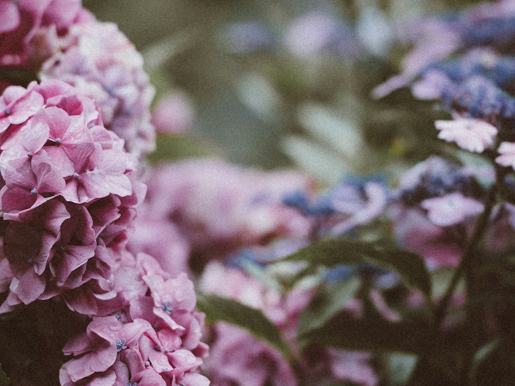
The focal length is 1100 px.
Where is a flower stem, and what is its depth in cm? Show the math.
Position in the image: (466, 256)
Opposite edges: (438, 324), (496, 187)
Size in the image = √((496 - 438)² + (324 - 187)²) = 149 px
Actual size ≈ 10.5 cm
Depth = focal length · actual size / size in the image = 1100 · 10.5 / 149 = 77.5 cm
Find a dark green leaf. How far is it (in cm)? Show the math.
Position in the image: (367, 254)
Opposite edges: (282, 260), (428, 273)
Size in the image = √((428 - 282)² + (273 - 260)²) = 147 px
Actual size ≈ 10.0 cm
Depth = focal length · actual size / size in the image = 1100 · 10.0 / 147 = 74.8 cm
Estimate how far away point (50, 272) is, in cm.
62.9
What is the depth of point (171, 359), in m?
0.64
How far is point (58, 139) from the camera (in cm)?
64.0
